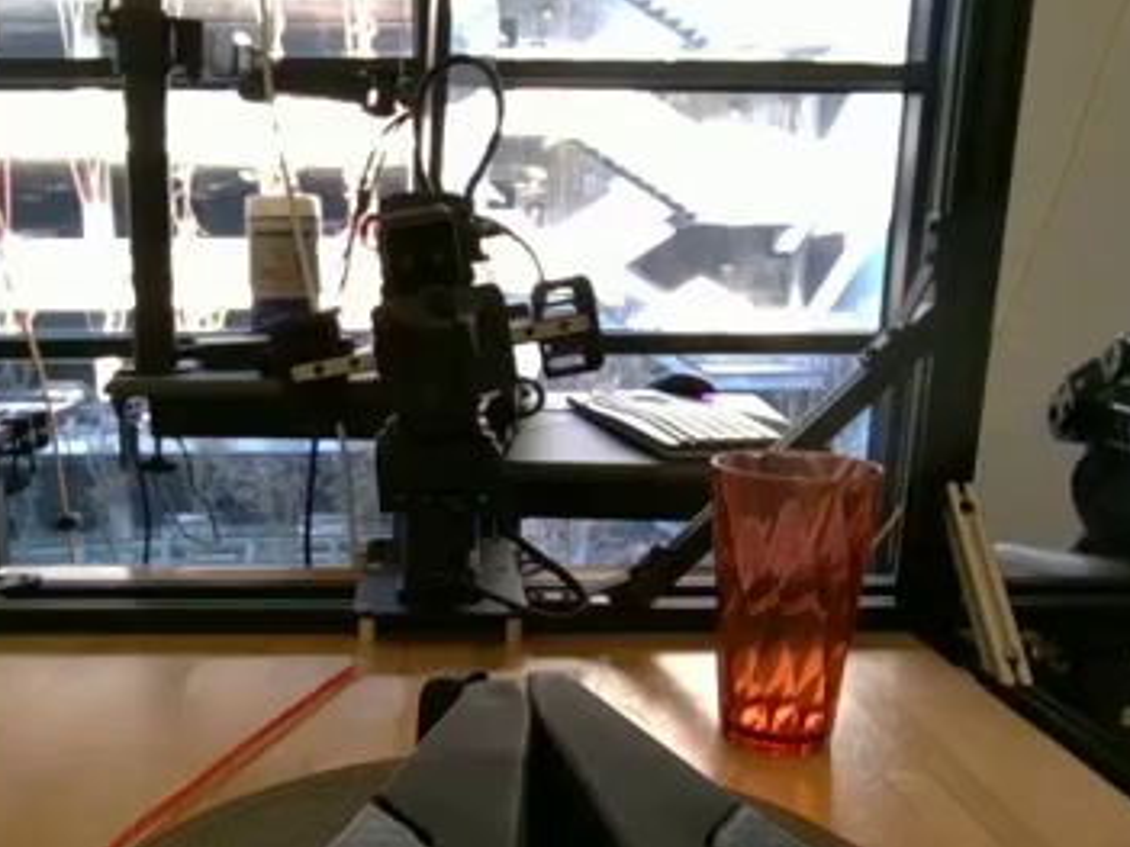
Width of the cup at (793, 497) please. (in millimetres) 74
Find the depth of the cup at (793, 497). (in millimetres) 559
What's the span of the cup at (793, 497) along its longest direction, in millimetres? 176
